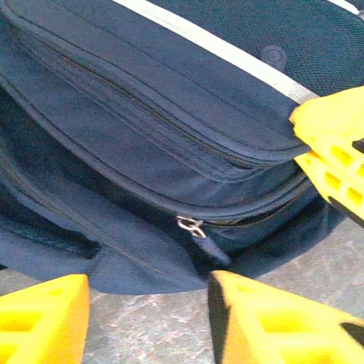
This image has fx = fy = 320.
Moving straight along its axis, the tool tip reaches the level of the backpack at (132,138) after 10 cm.
